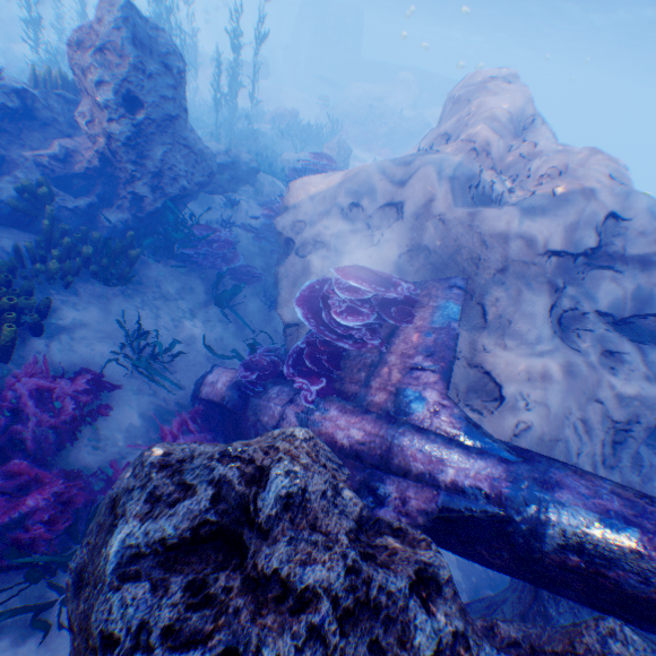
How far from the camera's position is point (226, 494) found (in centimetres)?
214

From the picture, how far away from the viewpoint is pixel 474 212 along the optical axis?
20.1 feet

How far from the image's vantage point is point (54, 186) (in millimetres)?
7358

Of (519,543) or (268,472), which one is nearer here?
(268,472)

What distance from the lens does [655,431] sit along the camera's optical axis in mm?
5688

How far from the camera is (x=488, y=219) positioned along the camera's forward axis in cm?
598

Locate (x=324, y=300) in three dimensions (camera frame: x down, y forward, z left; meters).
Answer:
(-0.40, 5.24, 0.06)

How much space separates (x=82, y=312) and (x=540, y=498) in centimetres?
691

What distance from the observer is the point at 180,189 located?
7.98 m

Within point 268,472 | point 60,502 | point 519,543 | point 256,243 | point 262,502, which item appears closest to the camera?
point 262,502

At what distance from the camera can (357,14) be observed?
41.9 m

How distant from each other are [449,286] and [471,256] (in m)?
1.34

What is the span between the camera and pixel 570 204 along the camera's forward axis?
223 inches

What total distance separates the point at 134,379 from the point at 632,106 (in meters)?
112

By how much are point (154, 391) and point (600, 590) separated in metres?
6.03

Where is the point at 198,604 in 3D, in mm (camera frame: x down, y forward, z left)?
(1345, 1757, 632)

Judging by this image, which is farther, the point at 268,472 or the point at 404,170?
the point at 404,170

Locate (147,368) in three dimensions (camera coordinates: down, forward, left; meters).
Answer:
(0.67, 5.96, 3.02)

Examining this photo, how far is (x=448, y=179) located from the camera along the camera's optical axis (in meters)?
6.50

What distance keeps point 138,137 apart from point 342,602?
839cm

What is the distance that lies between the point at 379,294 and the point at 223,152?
9244mm

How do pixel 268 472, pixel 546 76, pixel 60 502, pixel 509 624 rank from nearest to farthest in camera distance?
1. pixel 268 472
2. pixel 509 624
3. pixel 60 502
4. pixel 546 76

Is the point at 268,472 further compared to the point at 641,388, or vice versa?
the point at 641,388
